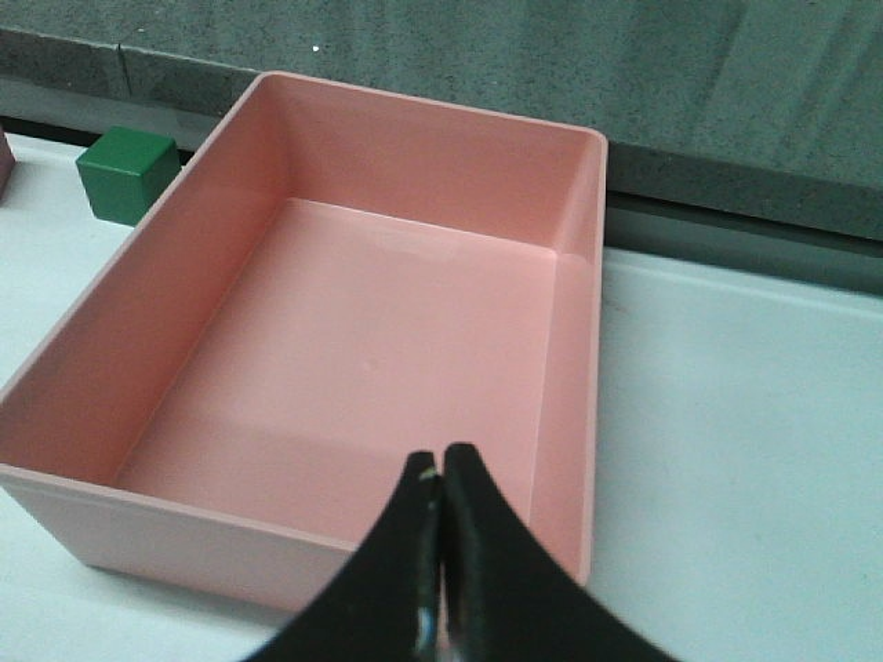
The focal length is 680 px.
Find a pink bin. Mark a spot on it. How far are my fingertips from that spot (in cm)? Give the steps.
Where the fingertips would meet: pixel (454, 501), depth ≈ 11.7 cm
Pink bin: pixel (360, 286), depth ≈ 47.6 cm
Ahead = object depth - fingertip depth = 47.6 - 11.7 = 35.9 cm
Right of the fingertips ≈ -5.6 cm
Down from the fingertips ≈ -5.2 cm
Total distance = sqrt(ahead^2 + right^2 + down^2) = sqrt(35.9^2 + (-5.6)^2 + (-5.2)^2) = 36.7 cm
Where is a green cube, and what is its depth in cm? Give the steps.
Position in the image: (130, 166)
Opposite edges: (92, 209), (153, 134)
Size in pixels = sqrt((153 - 92)^2 + (209 - 134)^2) = 97 px
Actual size ≈ 7.0 cm
Depth = focal length * actual size / size in pixels = 680 * 7.0 / 97 = 49.1 cm
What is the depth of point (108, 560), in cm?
31.6
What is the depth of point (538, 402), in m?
0.424
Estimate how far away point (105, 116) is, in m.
0.537
